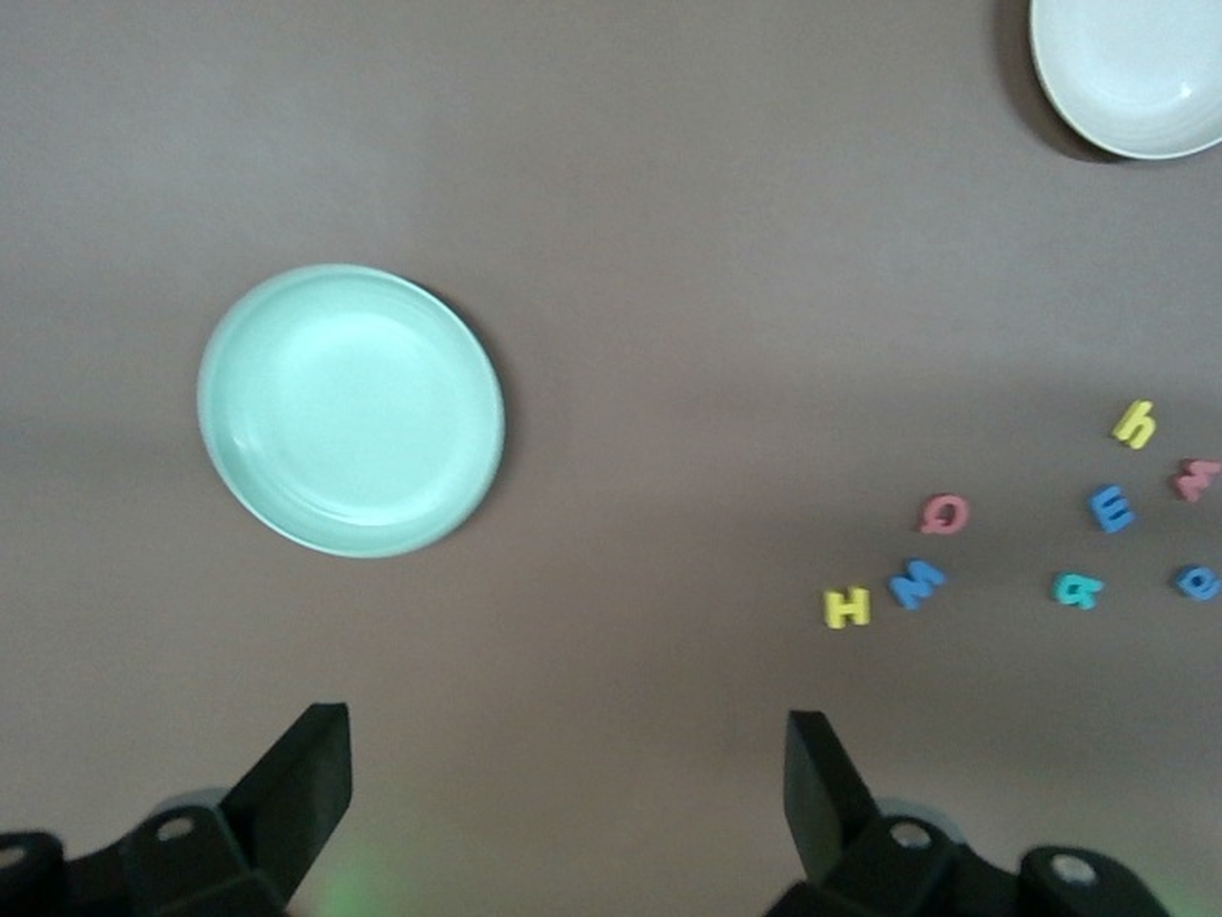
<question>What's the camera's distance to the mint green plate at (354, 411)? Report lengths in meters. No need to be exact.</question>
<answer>Its depth is about 0.52 m.</answer>
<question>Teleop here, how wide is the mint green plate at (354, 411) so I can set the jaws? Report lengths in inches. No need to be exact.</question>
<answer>Probably around 8 in.</answer>
